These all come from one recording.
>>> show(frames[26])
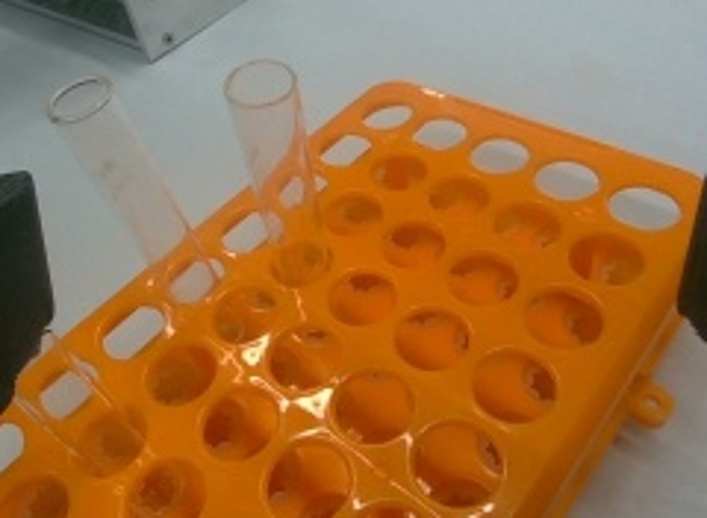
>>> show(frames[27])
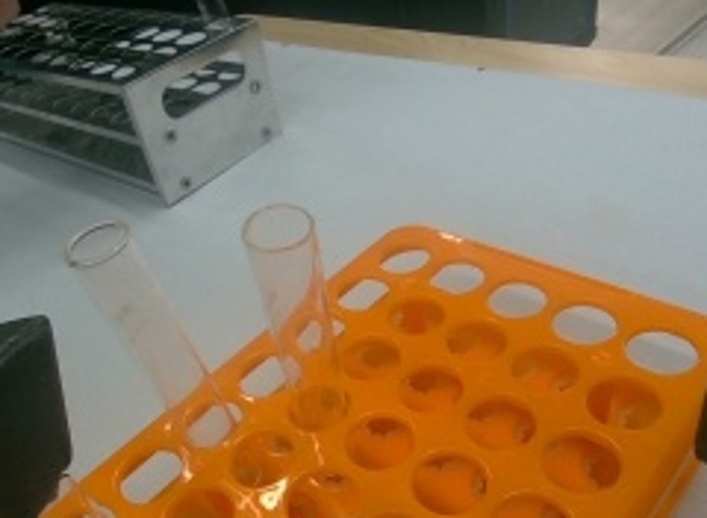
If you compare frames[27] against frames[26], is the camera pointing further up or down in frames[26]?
Down
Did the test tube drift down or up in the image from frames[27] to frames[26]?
Up
